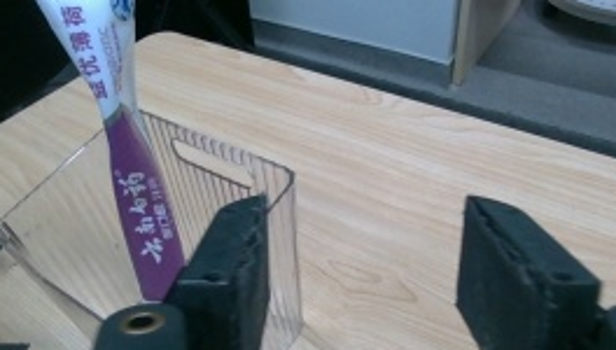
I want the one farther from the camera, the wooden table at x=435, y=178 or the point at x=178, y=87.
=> point at x=178, y=87
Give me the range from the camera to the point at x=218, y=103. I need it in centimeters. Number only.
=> 47.9
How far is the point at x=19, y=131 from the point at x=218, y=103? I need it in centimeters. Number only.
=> 18.4
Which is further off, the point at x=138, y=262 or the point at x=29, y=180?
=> point at x=29, y=180
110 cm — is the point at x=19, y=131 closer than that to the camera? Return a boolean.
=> true
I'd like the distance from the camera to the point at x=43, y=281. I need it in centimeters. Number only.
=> 22.6
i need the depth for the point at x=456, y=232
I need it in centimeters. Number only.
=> 33.7
